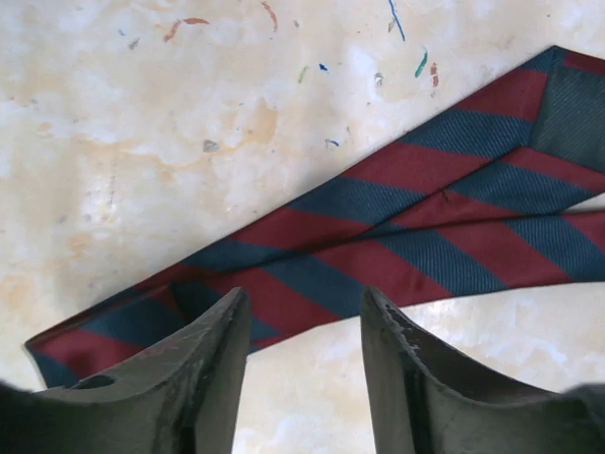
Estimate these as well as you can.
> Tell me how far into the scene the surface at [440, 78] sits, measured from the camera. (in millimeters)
Its depth is about 198 millimeters.
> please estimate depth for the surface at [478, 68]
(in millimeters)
195 millimeters.
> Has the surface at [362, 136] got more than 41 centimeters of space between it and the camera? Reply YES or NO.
NO
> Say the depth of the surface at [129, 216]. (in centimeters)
22.3 centimeters.
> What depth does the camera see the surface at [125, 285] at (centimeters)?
Close to 22.9 centimeters.
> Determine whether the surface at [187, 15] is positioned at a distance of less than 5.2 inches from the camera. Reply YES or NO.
NO
